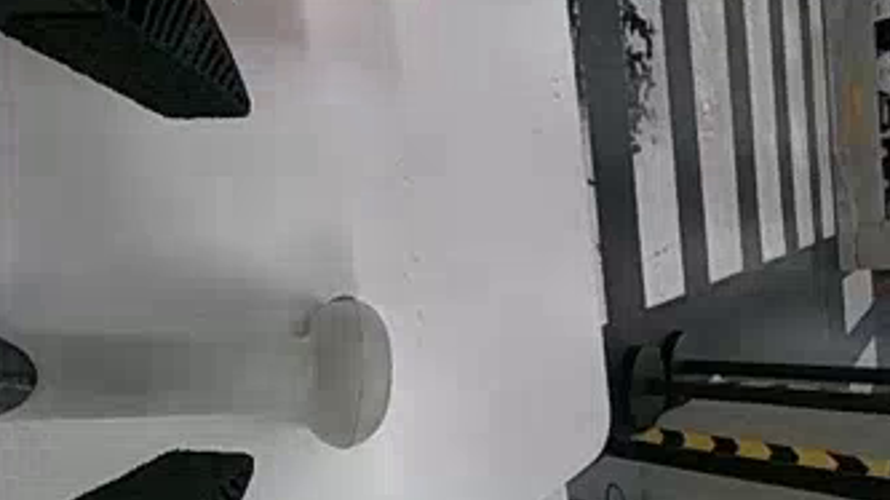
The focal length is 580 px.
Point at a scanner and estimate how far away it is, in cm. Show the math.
Pixel: (348, 372)
Edges: (341, 295), (351, 444)
Span in the image = √((351 - 341)² + (444 - 295)²) = 149 px
True span ≈ 6.5 cm
Distance from the camera = focal length · true span / span in the image = 580 · 6.5 / 149 = 25.3 cm
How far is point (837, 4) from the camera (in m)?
5.522
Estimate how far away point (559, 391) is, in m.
0.478
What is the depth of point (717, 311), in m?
2.948
